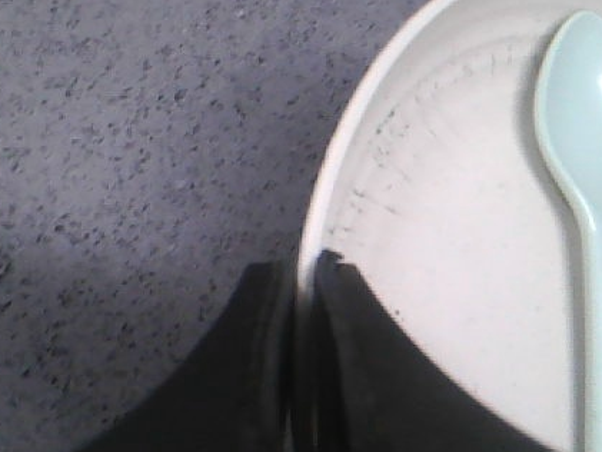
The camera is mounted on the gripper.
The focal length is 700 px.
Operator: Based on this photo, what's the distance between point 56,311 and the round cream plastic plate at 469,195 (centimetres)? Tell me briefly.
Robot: Straight line: 12.3 cm.
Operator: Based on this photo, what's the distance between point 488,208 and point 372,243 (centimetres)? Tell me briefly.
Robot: Straight line: 3.9 cm.
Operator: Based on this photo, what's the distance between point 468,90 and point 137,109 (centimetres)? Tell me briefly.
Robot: Straight line: 11.6 cm.
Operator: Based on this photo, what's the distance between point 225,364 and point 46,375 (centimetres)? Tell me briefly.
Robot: Straight line: 13.5 cm.
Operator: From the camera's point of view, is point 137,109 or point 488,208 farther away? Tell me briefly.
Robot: Point 137,109.
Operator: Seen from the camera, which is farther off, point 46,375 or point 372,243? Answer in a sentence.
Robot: Point 46,375 lies farther out.
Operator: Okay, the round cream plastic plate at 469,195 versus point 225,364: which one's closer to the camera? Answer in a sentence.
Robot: The nearer one is point 225,364.
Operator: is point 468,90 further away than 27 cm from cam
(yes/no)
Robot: no
